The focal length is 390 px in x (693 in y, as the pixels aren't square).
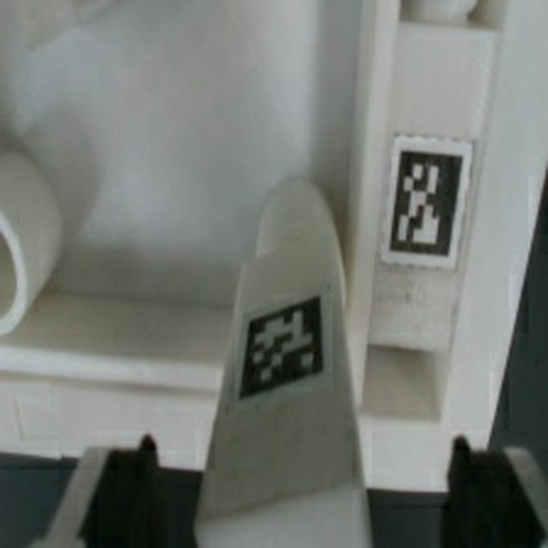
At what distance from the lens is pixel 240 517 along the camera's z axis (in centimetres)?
7.3

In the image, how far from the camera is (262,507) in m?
0.073

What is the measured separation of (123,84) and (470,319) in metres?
0.138

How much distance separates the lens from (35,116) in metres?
0.153

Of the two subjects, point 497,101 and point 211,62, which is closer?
point 497,101

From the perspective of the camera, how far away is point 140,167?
15.7 centimetres

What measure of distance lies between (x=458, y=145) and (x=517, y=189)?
22 mm

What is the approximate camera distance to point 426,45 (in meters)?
0.116

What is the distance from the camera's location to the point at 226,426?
0.285 ft

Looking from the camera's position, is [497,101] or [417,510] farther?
[417,510]

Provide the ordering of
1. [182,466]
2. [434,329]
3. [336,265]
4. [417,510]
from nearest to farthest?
[336,265] → [434,329] → [182,466] → [417,510]

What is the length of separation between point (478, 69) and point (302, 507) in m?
0.093

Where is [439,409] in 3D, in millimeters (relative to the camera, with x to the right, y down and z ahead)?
(63, 31, 152)

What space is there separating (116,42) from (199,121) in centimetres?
3.4

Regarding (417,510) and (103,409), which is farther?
(417,510)

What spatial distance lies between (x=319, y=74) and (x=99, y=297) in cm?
11.0

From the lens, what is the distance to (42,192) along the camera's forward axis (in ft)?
0.515

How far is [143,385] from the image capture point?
0.511 ft

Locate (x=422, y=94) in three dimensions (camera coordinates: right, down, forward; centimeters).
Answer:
(4.5, -3.1, 12.0)

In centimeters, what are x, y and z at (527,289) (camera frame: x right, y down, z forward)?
(10.6, 0.5, 16.5)

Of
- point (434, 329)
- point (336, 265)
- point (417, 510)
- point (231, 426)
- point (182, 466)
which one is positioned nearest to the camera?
point (231, 426)

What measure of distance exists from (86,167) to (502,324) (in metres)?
0.162

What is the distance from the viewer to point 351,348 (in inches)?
5.64
